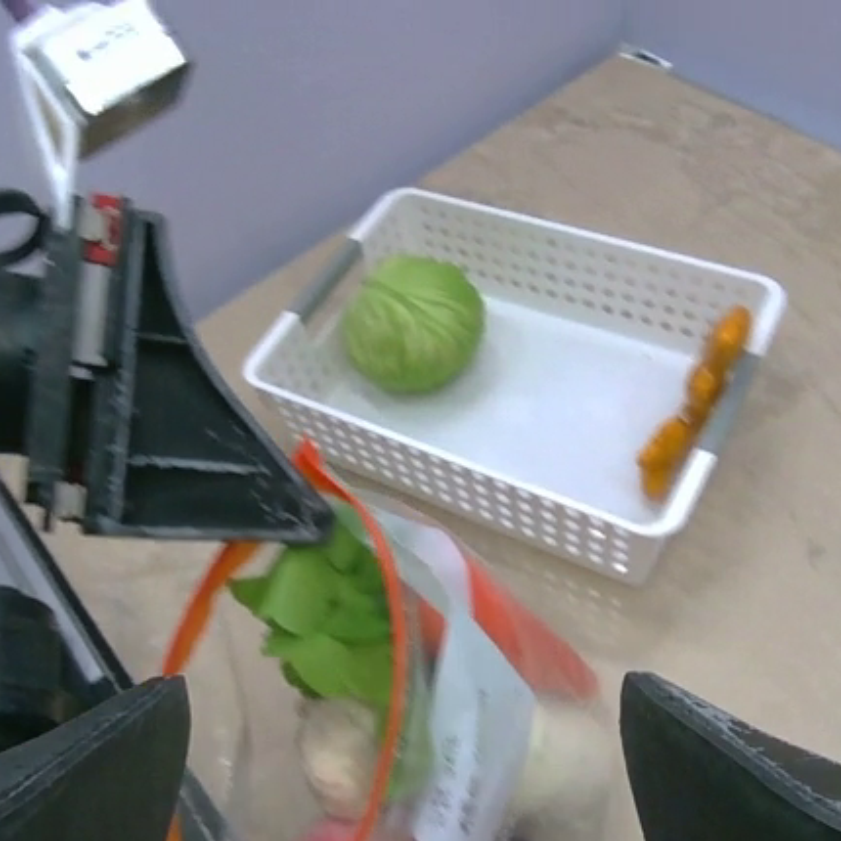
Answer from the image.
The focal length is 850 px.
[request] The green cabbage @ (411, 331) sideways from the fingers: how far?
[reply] 0.7 centimeters right
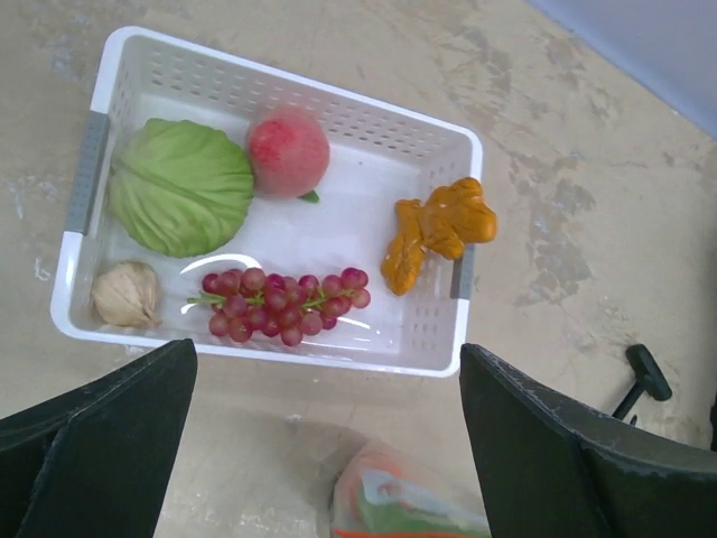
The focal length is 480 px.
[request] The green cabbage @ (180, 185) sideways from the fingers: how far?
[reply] 10.6 centimeters left
